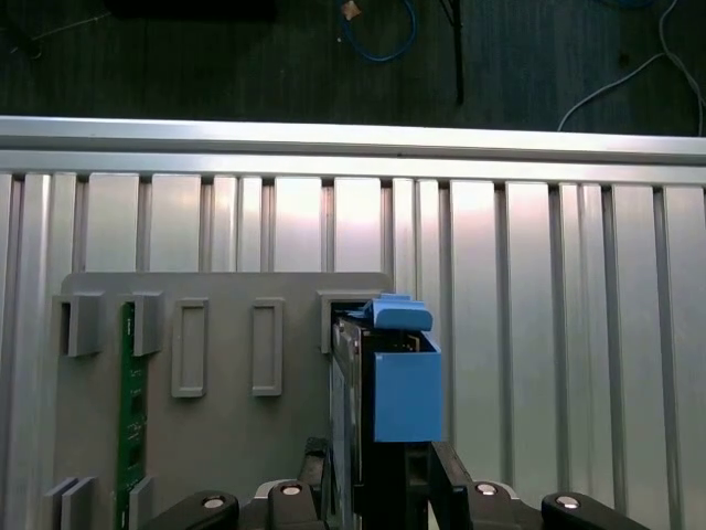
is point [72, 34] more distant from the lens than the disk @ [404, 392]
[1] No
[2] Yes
2
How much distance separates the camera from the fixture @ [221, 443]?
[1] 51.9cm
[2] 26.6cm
2
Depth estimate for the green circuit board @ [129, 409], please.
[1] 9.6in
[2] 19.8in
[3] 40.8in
1
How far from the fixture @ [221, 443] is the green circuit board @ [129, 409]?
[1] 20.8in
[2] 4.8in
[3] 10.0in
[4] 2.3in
4
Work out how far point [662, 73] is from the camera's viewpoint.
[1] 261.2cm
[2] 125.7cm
2
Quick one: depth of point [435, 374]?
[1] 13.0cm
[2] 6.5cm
1
